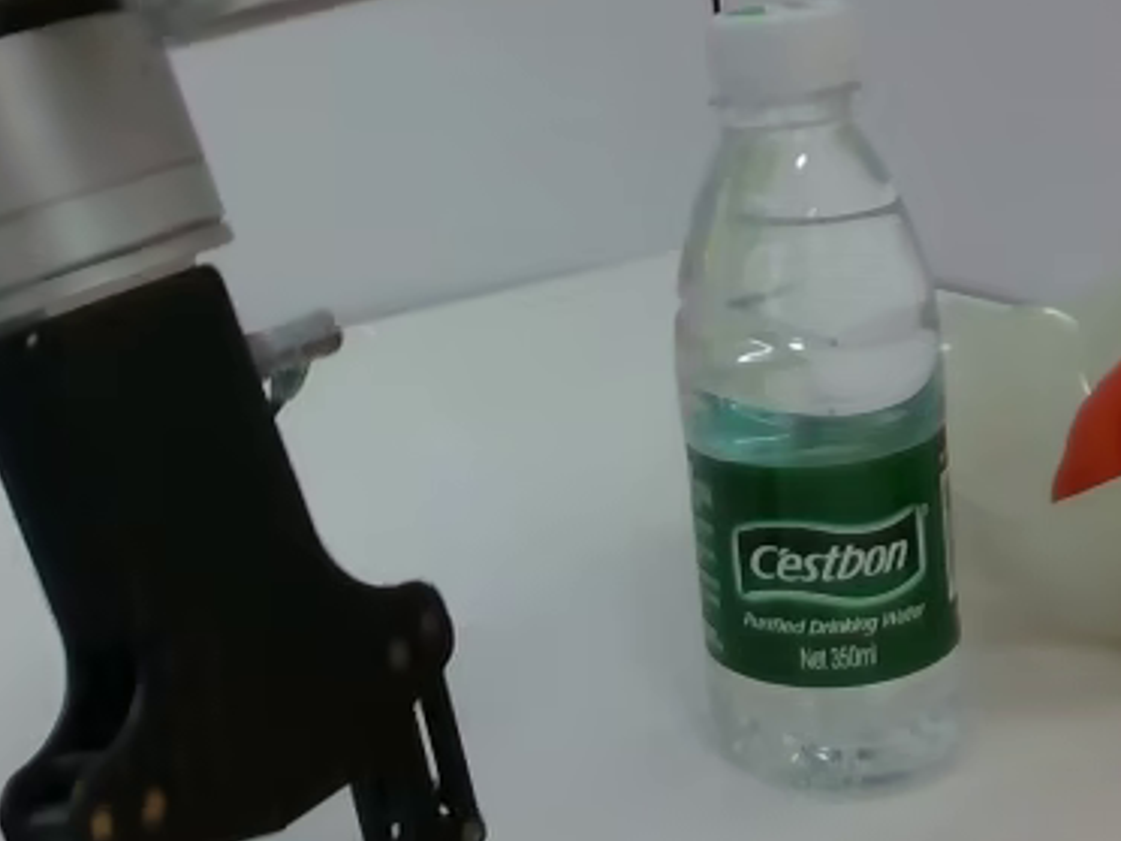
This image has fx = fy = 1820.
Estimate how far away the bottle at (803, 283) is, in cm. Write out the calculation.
True span ≈ 17.7 cm
Endpoints: (782, 3), (842, 788)
Span in the image = √((842 − 782)² + (788 − 3)²) = 787 px
Depth = focal length × true span / span in the image = 1820 × 17.7 / 787 = 40.9 cm
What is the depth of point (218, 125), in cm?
91.0
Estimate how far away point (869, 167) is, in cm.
39.8
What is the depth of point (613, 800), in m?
0.432
